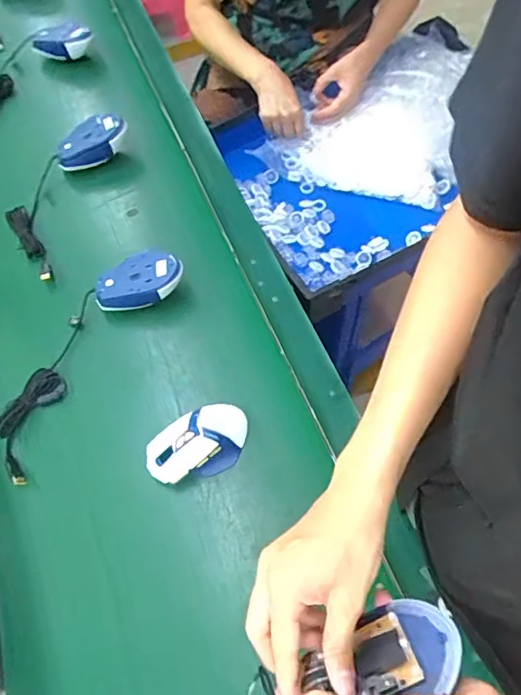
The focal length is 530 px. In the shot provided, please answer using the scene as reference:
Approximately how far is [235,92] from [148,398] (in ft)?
2.544

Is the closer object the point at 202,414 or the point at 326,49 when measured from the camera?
the point at 202,414

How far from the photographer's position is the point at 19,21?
1.030 m

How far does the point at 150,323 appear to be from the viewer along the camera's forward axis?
2.268 feet

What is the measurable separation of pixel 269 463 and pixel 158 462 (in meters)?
0.126

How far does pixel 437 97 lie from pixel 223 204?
0.489 meters

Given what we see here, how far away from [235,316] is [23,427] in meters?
0.296

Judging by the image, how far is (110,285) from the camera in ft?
2.241

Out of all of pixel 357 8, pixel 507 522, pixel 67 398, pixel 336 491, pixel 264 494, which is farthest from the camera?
pixel 357 8

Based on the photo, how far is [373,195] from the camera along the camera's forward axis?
1.013m

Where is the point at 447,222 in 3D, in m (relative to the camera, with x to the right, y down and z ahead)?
(0.138, -0.092, 0.397)

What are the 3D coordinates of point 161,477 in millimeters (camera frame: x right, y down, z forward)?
(-109, 144, 580)

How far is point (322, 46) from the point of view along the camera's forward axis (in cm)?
111.0

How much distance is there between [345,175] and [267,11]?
1.171ft

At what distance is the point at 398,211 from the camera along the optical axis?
98.8 centimetres

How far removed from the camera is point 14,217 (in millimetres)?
779

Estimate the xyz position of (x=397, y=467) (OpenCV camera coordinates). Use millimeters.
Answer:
(95, 83, 368)

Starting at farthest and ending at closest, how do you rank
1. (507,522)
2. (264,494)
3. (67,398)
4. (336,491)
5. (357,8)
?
(357,8) → (67,398) → (264,494) → (336,491) → (507,522)

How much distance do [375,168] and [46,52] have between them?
61.7 cm

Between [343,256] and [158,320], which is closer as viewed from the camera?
[158,320]

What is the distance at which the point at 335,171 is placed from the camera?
1031mm

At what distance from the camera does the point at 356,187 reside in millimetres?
1018

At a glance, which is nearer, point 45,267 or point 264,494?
point 264,494
